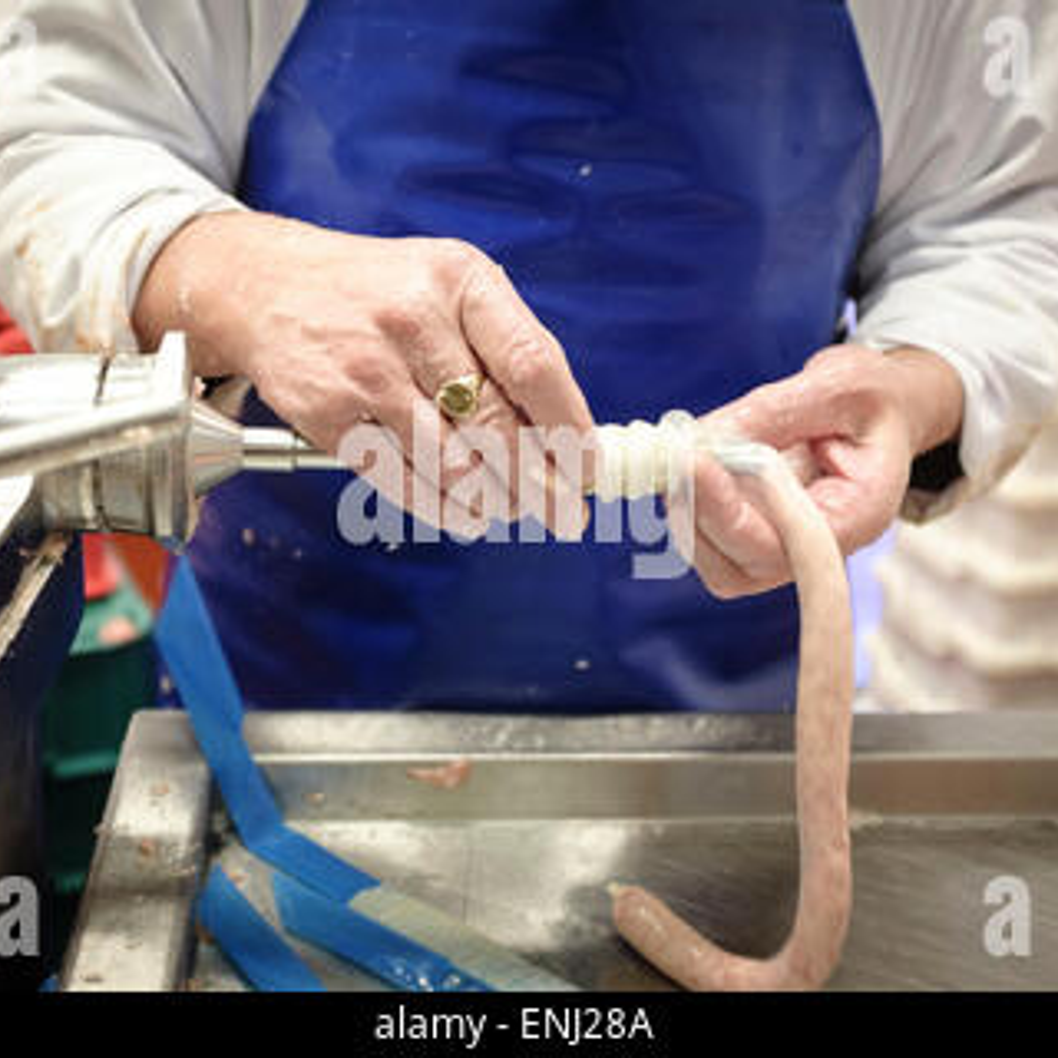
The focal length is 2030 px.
* **dist the raw sausage at (x=808, y=778) to the blue plastic strip at (x=233, y=748):** 26.5 cm
* **the blue plastic strip at (x=233, y=748) distance from viewpoint:** 93.7 cm
